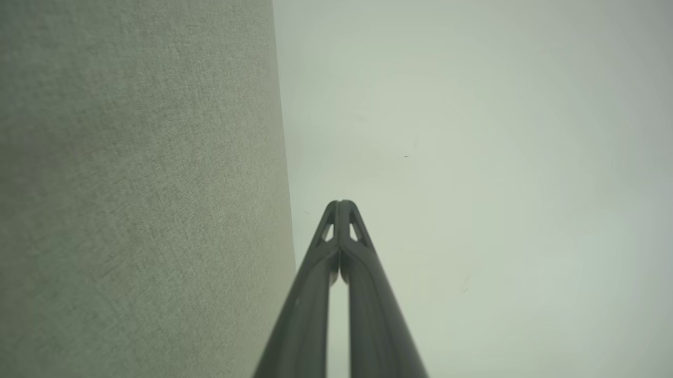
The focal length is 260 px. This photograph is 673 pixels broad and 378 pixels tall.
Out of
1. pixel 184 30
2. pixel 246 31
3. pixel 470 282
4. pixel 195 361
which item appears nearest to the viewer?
pixel 184 30

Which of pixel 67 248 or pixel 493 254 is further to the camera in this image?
pixel 493 254

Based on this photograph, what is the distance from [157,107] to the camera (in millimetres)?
133

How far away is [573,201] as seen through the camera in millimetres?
561

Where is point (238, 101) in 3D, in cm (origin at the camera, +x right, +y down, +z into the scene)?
(-7.9, -6.7, 21.2)

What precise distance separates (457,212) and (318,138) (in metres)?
0.381

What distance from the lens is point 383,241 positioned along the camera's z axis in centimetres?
70.0

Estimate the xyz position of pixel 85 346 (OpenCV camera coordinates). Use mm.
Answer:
(-113, 76, 109)

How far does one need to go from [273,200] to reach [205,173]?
0.148m

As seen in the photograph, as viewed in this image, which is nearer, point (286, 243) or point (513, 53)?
point (286, 243)

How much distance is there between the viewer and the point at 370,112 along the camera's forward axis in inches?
21.23

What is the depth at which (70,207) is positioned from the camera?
9.9 centimetres

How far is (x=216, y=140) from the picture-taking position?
186 mm

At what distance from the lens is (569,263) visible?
63.7cm

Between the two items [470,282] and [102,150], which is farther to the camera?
[470,282]

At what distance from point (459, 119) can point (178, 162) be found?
0.522 metres

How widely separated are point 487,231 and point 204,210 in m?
0.668

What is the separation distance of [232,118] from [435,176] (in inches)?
19.62

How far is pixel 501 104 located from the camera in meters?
0.495

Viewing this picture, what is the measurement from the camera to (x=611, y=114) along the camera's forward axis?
1.533 feet

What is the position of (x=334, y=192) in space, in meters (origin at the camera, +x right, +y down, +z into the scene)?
(0.001, 0.029, 0.649)

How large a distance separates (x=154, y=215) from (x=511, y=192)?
2.197 feet

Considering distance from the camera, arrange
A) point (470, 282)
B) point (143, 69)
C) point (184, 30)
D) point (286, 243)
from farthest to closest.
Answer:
point (470, 282)
point (286, 243)
point (184, 30)
point (143, 69)
